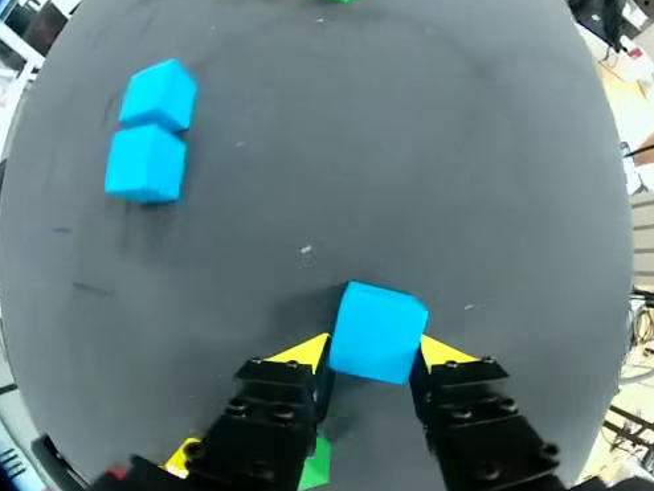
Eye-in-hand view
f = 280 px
Give the depth of point (395, 21) relative to the camera.
[A] 0.027 m [B] 0.267 m [C] 0.058 m [D] 0.125 m
Answer: D
What's the z-distance of point (449, 74) from the camera?
[A] 0.842 m [B] 0.231 m [C] 0.441 m [D] 0.121 m
Answer: D
How far are point (550, 430) and point (438, 155) from each other?
[A] 0.319 m [B] 0.190 m
Answer: B
Estimate the real-world distance between point (395, 21) and point (449, 74).
[A] 0.024 m [B] 0.050 m [C] 0.220 m [D] 0.105 m
Answer: B
How far would I have to move to get from point (502, 335) to point (250, 367) in a straight line?
[A] 0.115 m [B] 0.053 m
Answer: A
